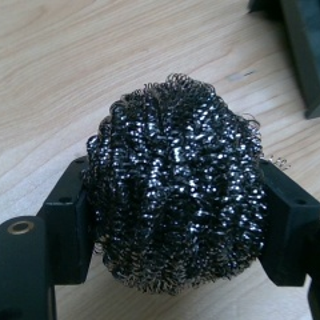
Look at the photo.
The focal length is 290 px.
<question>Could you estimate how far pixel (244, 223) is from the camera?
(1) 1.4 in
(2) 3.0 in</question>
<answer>(2) 3.0 in</answer>
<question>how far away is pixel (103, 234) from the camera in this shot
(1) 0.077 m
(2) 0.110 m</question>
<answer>(1) 0.077 m</answer>
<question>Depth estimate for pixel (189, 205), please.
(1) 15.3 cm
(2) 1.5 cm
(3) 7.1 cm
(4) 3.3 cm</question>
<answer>(3) 7.1 cm</answer>
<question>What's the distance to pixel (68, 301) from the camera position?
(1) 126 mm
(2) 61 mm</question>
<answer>(1) 126 mm</answer>
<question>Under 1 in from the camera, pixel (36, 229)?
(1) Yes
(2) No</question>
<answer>(2) No</answer>
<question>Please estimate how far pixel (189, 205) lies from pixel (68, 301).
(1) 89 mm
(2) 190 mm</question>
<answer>(1) 89 mm</answer>
